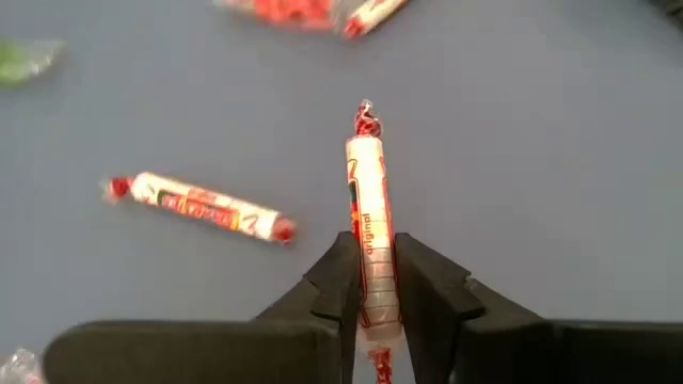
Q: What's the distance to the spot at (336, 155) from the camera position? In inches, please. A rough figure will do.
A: ~6 in
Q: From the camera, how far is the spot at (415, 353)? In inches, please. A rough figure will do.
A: ~3 in
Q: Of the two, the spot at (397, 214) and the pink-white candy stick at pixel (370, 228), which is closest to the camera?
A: the pink-white candy stick at pixel (370, 228)
